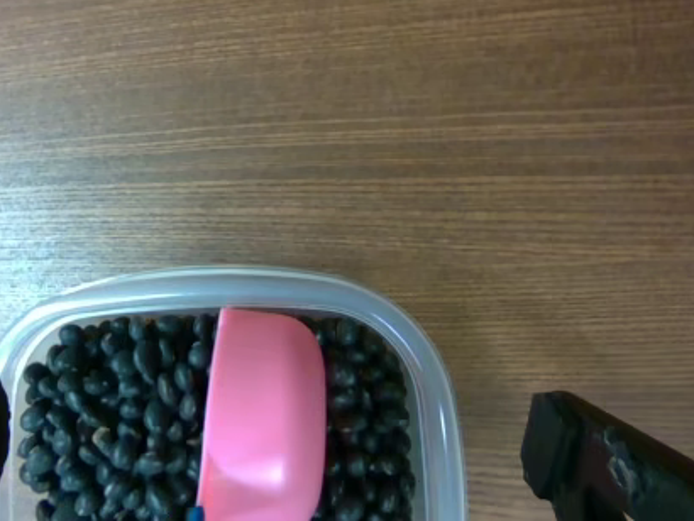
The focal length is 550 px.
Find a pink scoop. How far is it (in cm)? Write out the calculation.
Position in the image: (264, 438)
Endpoints: (205, 413), (325, 423)
Size in pixels = √((325 − 205)² + (423 − 413)²) = 120 px
Physical size ≈ 3.5 cm
Depth = focal length × physical size / size in pixels = 550 × 3.5 / 120 = 16.0 cm
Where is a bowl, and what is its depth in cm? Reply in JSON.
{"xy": [188, 290], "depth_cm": 18.1}
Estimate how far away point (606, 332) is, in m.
0.216
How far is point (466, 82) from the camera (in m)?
0.241
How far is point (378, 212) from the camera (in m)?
0.242
